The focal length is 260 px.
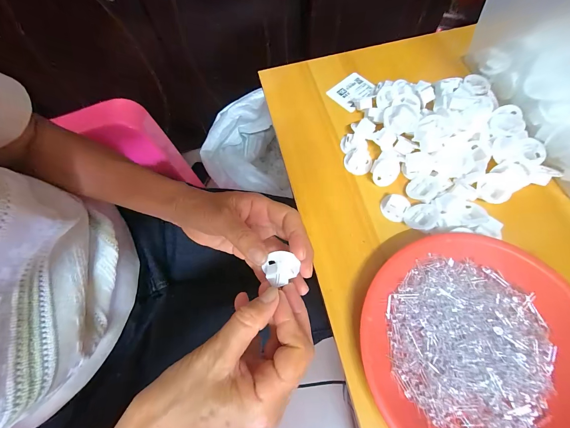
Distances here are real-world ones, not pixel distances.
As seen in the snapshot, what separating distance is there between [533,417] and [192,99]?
86.0cm

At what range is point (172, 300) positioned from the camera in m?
0.362

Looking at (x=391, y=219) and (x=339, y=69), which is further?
(x=339, y=69)

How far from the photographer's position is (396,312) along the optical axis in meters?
0.242

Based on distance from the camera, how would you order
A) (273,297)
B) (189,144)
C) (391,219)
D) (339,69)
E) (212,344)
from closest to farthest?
(212,344) → (273,297) → (391,219) → (339,69) → (189,144)

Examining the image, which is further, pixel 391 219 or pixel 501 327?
pixel 391 219

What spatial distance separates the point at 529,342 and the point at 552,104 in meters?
0.257

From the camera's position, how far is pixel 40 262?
23.9 cm

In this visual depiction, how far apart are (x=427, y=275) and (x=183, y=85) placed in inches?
29.27

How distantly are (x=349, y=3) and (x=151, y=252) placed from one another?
80.4 centimetres

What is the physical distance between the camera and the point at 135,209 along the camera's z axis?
0.991 ft

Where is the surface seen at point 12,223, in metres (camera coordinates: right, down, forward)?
(-0.193, 0.007, 0.187)

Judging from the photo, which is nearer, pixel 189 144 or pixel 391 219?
pixel 391 219

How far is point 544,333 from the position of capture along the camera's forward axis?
0.233 metres

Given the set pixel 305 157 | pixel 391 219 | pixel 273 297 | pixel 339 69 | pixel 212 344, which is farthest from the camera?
pixel 339 69

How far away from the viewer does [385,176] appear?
0.306 m

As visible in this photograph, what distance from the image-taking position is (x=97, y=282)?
0.932 ft

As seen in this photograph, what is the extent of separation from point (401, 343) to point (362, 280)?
0.209 ft

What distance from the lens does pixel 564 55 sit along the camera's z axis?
316 mm

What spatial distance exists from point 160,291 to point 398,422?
1.012 feet

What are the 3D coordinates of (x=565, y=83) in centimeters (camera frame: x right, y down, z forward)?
(31.9, -14.9, 30.0)

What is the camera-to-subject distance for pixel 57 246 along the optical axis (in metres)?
0.254

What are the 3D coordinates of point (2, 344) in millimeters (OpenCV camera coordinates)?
(-208, 96, 195)
